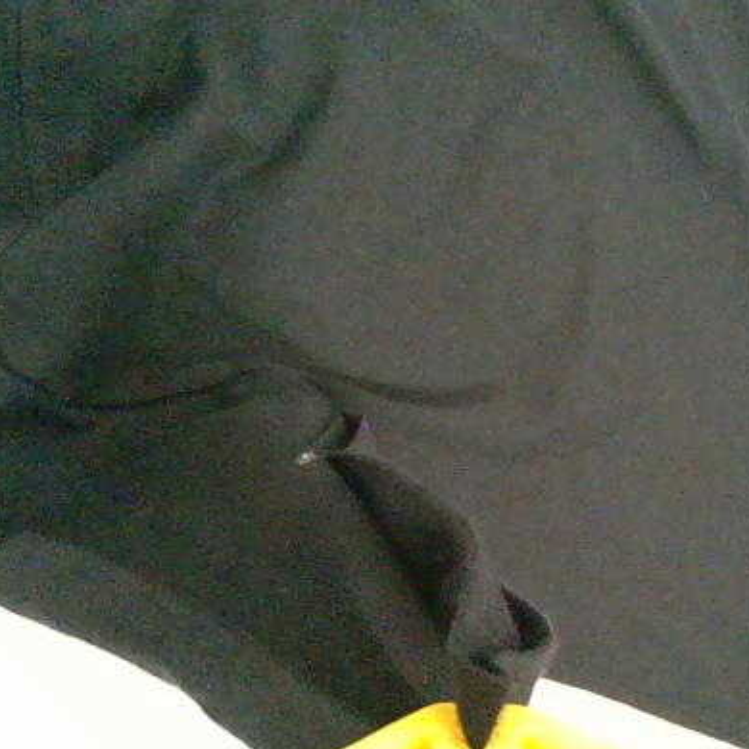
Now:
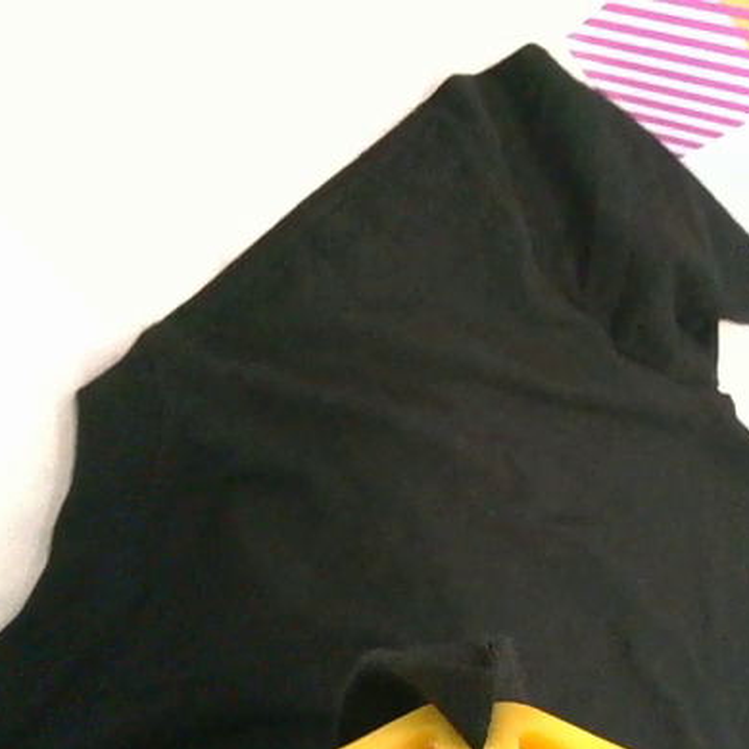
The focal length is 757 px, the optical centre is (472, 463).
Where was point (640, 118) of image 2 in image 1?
out of view
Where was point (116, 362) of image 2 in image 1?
out of view
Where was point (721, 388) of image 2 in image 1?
out of view
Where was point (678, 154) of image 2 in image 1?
out of view
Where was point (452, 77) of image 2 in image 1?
out of view
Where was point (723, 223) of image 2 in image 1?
out of view
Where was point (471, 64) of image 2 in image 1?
out of view
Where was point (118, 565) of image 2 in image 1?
out of view
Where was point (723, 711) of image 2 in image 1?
out of view
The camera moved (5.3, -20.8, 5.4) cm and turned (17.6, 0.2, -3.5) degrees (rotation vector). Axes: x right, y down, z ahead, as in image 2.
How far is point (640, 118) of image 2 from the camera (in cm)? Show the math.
In image 1: out of view, so can't triangulate
Depth ≈ 40.1 cm
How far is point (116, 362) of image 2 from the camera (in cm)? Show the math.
In image 1: out of view, so can't triangulate
Depth ≈ 24.4 cm
